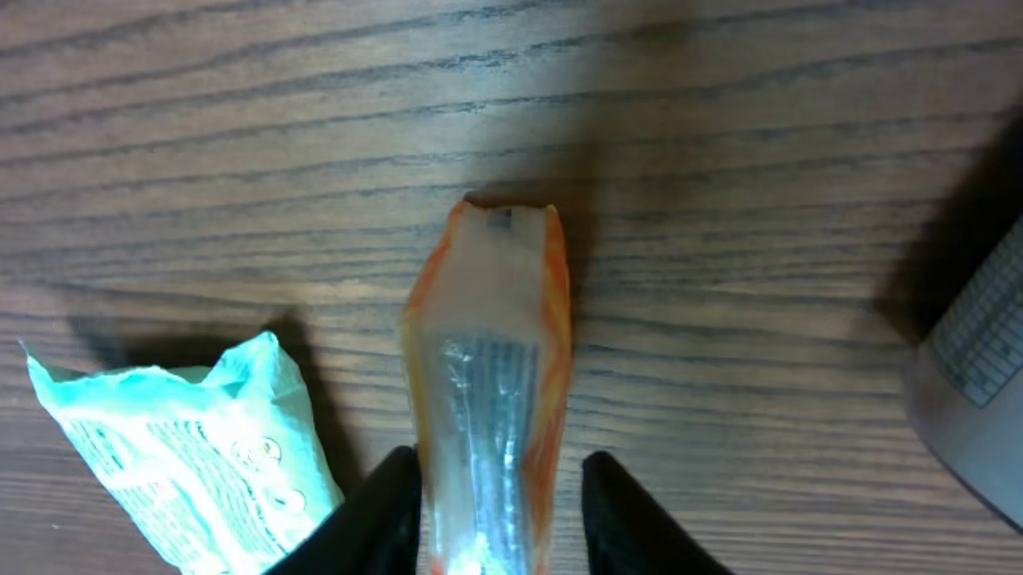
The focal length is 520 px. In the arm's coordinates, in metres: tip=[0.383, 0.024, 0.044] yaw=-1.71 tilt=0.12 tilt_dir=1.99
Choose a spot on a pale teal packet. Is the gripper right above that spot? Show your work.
Pale teal packet: at (194, 436)
Going straight down, the gripper lands at: (527, 327)
Error right in the picture ~ -0.087 m
Error up in the picture ~ -0.025 m
Picture right, in the arm's axes = (cos(yaw), sin(yaw)) = (cos(-1.71), sin(-1.71)) = (-0.139, -0.990)
Picture up, in the arm's axes = (-sin(yaw), cos(yaw)) = (0.990, -0.139)
Move = error right * picture right + error up * picture up = -0.087 * (-0.139, -0.990) + (-0.025) * (0.990, -0.139) = (-0.013, 0.090) m
Goal = tip + move = (0.383, 0.024) + (-0.013, 0.090) = (0.370, 0.114) m
Distance to move = sqrt((-0.013)**2 + 0.090**2) = 0.091 m
Lined up (within 0.02 m)? 0.091 >= 0.02, so no
